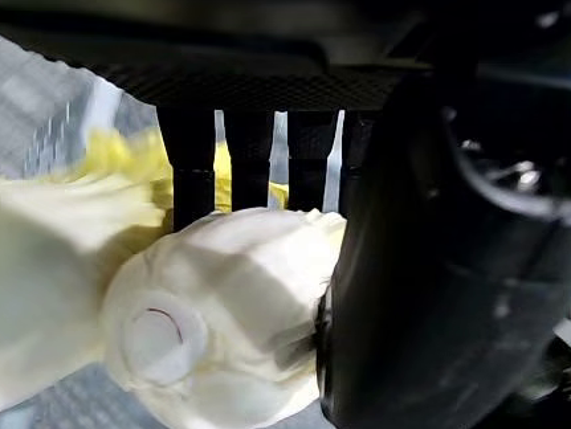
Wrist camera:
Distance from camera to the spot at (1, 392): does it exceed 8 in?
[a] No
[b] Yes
[a]
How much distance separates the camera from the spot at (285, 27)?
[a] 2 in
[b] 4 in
[a]
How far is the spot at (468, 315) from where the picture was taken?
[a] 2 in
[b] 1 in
[a]
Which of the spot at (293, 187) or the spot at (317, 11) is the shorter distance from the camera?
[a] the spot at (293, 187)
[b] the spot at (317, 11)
[b]
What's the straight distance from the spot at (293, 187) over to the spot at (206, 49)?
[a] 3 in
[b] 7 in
[a]
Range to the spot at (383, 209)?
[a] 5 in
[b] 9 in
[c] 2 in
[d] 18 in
[c]
